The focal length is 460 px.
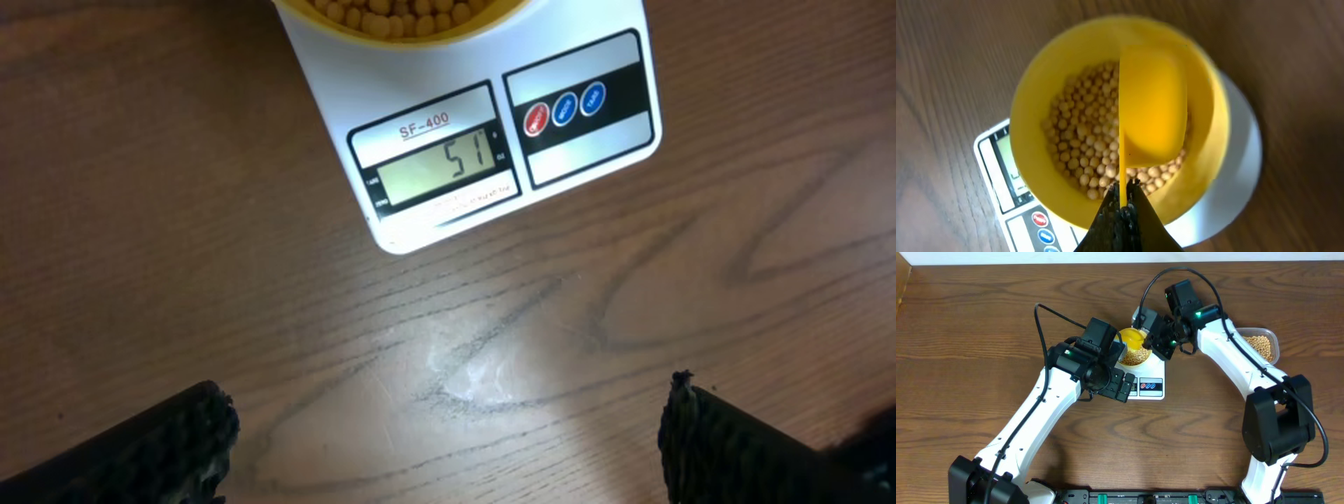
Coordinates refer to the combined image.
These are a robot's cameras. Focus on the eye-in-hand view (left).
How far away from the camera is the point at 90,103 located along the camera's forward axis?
19.5cm

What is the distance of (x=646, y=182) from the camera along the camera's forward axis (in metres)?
0.246

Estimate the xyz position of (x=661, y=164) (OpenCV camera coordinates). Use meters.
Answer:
(0.114, -0.048, 0.245)

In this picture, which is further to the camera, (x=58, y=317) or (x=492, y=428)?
(x=492, y=428)

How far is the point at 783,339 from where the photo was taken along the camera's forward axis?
284mm

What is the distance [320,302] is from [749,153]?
248 millimetres

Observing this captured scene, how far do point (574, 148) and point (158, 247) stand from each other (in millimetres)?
202

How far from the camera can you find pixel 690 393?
90mm

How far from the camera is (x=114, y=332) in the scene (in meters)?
0.216

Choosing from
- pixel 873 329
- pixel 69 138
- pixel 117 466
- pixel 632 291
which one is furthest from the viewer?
pixel 873 329

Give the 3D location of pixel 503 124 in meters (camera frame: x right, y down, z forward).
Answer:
(0.024, -0.058, 0.207)

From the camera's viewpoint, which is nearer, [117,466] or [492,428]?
[117,466]

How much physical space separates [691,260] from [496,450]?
15.9 centimetres

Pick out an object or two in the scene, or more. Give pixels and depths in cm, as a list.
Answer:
- white digital kitchen scale (562, 134): 21.4 cm

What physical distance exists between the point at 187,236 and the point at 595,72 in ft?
0.670

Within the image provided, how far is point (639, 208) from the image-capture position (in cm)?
24.9

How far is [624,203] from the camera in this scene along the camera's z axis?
0.246 m

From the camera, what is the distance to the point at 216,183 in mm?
210
